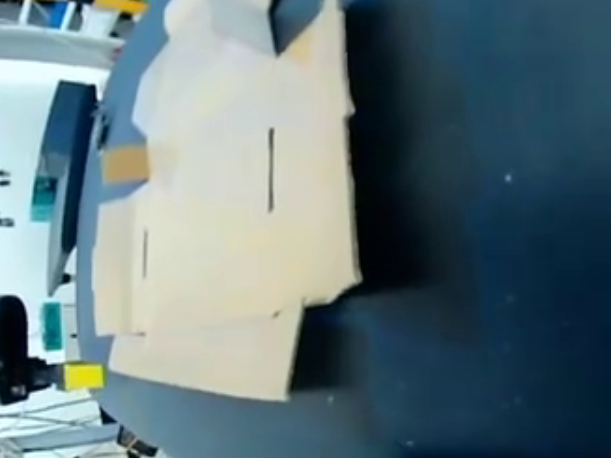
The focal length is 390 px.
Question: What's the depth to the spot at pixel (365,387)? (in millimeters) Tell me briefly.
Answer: Somewhere near 128 mm.

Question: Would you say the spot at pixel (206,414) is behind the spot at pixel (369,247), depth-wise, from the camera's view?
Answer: yes

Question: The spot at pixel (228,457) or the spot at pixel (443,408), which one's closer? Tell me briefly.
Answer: Looks like the spot at pixel (443,408).

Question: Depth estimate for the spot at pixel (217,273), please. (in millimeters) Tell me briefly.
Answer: About 214 mm.

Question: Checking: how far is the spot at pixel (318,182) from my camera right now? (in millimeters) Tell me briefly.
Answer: The camera is 158 mm from the spot at pixel (318,182).

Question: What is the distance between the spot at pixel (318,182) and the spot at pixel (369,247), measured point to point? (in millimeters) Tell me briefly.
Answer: About 38 mm.

